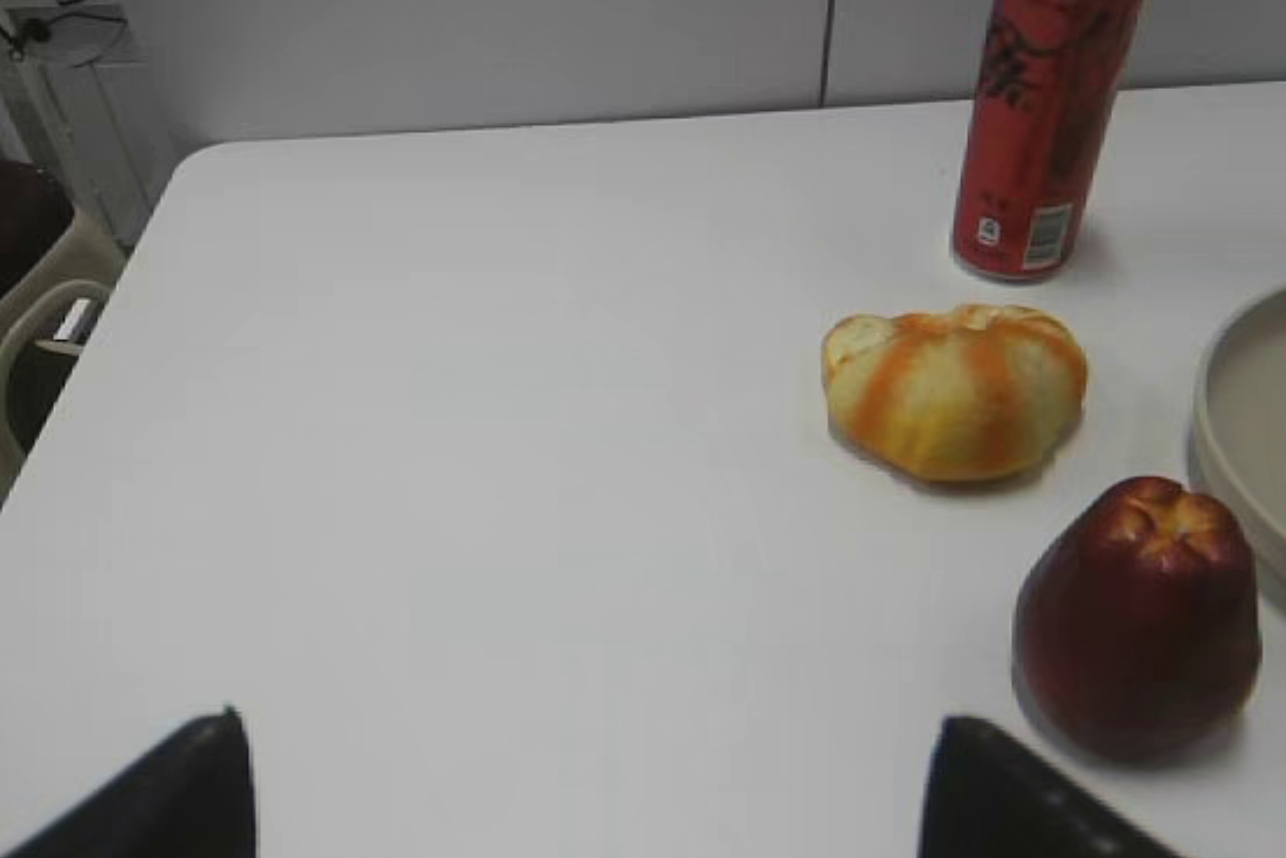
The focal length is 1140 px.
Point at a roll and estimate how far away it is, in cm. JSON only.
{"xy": [959, 391], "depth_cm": 42.4}
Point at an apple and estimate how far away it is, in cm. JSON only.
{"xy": [1136, 619], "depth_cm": 32.9}
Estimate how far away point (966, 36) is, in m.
0.609
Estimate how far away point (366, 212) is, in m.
0.616
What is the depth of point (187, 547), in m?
0.463
